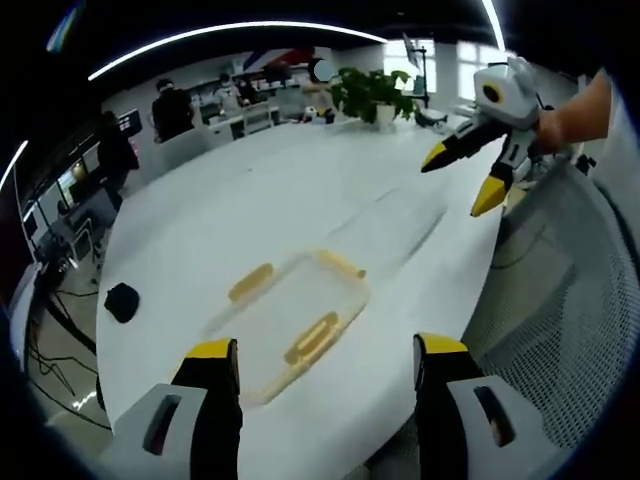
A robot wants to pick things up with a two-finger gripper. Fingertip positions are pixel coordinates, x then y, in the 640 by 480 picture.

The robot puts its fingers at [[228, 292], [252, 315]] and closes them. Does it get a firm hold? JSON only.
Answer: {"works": true}

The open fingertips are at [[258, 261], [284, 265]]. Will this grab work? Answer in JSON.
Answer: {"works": false, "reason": "misses"}

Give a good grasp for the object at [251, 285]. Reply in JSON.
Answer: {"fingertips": [[232, 311], [279, 271]]}

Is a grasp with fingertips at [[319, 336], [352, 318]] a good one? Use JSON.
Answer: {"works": false, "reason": "finger_hits_object"}

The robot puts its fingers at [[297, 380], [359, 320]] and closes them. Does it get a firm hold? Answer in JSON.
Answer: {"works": false, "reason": "slips"}

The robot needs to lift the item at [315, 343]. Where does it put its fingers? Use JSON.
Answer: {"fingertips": [[277, 376], [346, 314]]}

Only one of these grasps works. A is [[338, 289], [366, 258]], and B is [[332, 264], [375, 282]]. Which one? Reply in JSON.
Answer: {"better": "A", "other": "finger_hits_object"}

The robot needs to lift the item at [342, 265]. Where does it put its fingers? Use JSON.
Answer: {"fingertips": [[332, 276], [348, 258]]}

